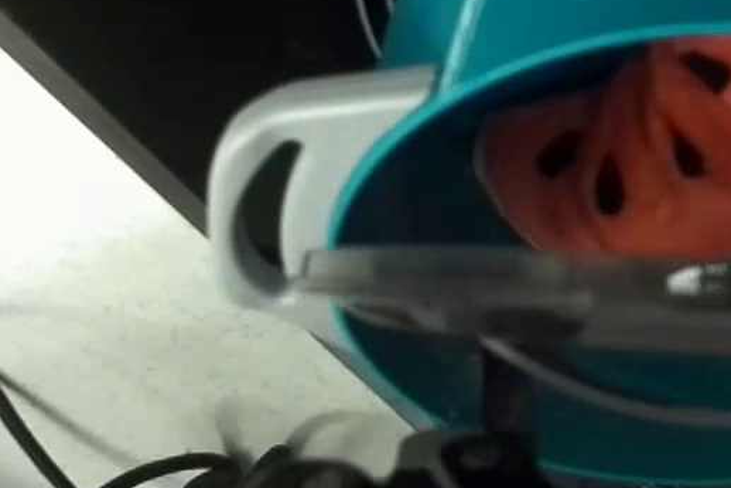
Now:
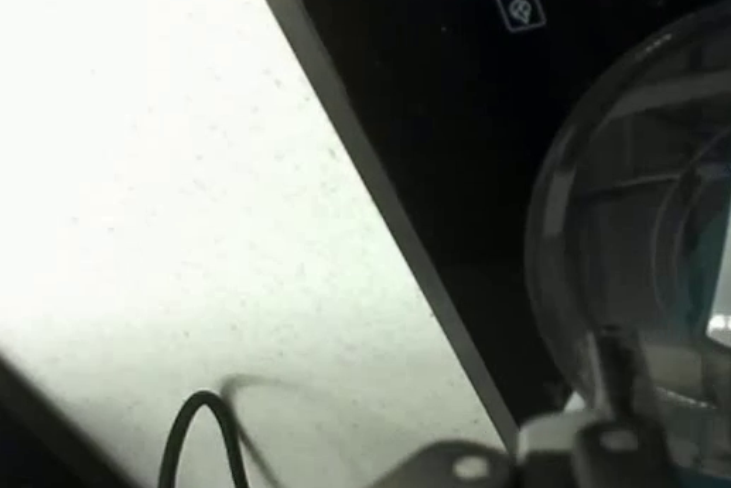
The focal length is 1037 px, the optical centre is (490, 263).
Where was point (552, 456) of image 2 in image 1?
on the gripper
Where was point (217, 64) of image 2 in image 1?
out of view
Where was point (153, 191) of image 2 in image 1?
out of view
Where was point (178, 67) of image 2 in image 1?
out of view
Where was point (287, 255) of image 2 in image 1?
out of view
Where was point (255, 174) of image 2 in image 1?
out of view
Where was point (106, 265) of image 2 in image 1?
out of view
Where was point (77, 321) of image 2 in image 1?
out of view
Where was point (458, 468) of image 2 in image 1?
on the gripper
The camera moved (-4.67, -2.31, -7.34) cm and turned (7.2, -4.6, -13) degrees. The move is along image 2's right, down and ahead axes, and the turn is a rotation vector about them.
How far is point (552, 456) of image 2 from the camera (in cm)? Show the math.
Match in image 1: it moves with the camera, so can't triangulate
Depth by eye ≈ 13.0 cm
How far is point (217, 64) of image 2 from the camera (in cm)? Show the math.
Match in image 1: out of view, so can't triangulate
Depth by eye ≈ 31.2 cm
